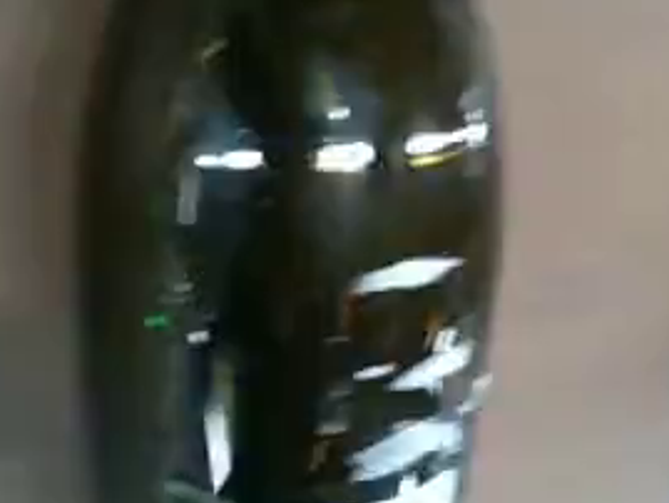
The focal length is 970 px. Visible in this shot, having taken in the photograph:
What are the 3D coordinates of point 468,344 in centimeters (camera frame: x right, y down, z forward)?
(2.5, 1.8, 18.1)

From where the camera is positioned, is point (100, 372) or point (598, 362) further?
point (598, 362)

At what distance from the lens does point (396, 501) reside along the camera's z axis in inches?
7.17

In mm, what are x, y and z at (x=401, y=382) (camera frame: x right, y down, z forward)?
(12, 24, 173)

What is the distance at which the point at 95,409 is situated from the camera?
0.195 m

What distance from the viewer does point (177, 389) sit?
0.573 feet

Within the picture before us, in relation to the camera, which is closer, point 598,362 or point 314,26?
point 314,26

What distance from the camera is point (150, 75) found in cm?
16.6

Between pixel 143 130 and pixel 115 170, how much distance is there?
10 mm

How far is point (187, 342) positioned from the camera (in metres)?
0.172

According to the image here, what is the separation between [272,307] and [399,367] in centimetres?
2.6

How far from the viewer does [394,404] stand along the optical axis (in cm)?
17.4

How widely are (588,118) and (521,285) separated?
0.175 feet

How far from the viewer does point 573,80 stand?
0.870ft

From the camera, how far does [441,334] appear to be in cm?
17.5

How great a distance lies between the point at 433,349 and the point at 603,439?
191 mm

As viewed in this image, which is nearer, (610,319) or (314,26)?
(314,26)

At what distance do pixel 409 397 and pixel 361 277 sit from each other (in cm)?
2.6

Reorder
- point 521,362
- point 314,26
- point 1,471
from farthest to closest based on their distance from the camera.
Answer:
point 521,362, point 1,471, point 314,26

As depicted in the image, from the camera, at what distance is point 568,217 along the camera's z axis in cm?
28.7

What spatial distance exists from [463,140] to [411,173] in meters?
0.012

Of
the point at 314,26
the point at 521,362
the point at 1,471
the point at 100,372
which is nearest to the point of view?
the point at 314,26

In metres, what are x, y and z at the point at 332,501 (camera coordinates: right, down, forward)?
(0.000, 0.046, 0.176)
